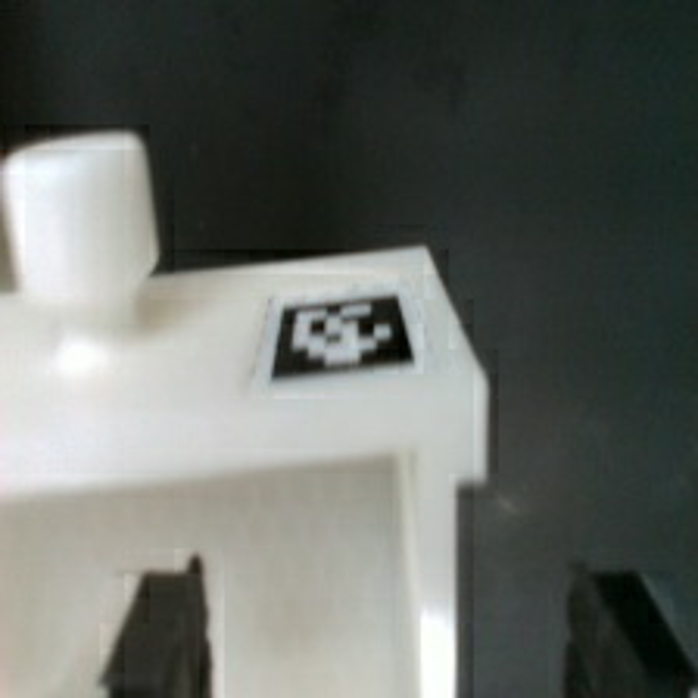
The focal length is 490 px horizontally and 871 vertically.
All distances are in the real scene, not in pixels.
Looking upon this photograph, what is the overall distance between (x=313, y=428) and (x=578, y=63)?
0.390 feet

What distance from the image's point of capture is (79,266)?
69mm

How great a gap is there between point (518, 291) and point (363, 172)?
0.179 ft

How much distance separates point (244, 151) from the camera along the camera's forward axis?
0.145m

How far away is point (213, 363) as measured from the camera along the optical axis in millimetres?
73

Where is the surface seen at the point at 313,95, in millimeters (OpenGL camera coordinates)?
(-12, 41, -143)

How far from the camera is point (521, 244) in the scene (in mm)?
154

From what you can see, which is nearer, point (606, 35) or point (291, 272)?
point (291, 272)

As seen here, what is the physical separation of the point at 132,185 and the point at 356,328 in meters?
0.036

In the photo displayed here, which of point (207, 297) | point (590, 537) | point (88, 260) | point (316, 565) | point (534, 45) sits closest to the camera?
point (88, 260)

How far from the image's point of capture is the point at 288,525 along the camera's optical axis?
4.48 inches

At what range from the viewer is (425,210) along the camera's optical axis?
15.1 cm

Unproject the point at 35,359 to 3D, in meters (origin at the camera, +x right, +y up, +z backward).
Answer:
(-0.049, -0.001, -0.077)

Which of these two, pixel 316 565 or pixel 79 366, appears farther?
pixel 316 565

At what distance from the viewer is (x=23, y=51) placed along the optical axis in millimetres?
137

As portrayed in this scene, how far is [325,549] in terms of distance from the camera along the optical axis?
4.54 inches

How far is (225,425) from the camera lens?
0.063 m

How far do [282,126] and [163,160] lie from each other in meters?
0.035

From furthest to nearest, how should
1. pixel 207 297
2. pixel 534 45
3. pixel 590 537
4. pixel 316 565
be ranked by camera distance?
pixel 590 537, pixel 534 45, pixel 316 565, pixel 207 297

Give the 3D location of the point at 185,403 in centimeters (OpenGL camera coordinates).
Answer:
(-2.2, -0.4, -6.5)

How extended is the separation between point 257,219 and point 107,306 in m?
0.079

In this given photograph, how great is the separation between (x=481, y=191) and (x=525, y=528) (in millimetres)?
72

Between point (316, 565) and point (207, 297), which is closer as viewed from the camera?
point (207, 297)
